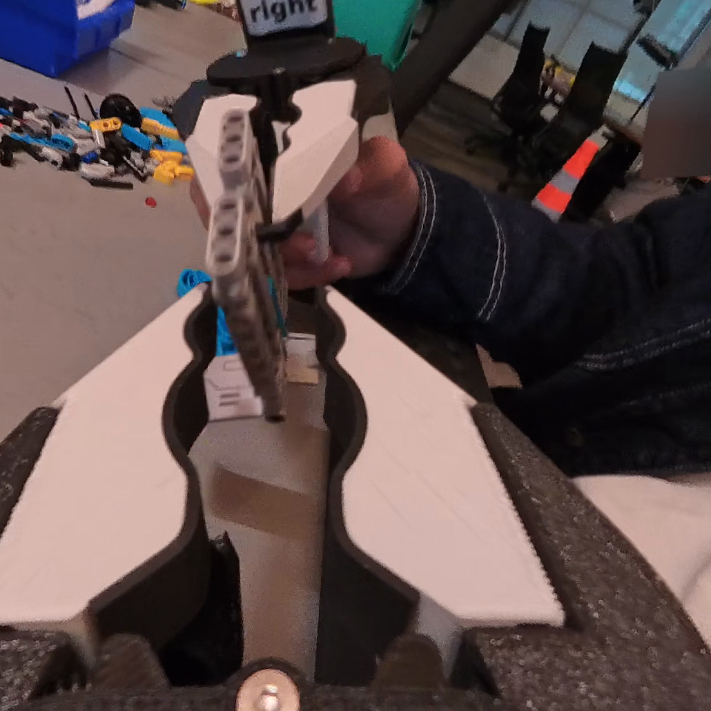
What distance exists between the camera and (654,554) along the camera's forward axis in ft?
1.03

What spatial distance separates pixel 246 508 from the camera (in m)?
0.23

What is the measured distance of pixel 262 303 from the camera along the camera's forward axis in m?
0.14

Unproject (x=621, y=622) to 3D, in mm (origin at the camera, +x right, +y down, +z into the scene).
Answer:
(28, 30, 68)

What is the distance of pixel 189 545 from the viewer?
0.225ft

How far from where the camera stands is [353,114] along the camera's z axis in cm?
20.3

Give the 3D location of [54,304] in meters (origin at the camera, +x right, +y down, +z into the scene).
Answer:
(-0.156, -0.026, 0.262)

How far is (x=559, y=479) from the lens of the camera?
86 millimetres

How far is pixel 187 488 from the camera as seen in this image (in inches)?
2.98

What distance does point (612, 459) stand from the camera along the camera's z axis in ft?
1.24

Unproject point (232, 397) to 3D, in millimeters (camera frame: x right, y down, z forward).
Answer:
(-64, 21, 269)

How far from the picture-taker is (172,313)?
0.375 ft
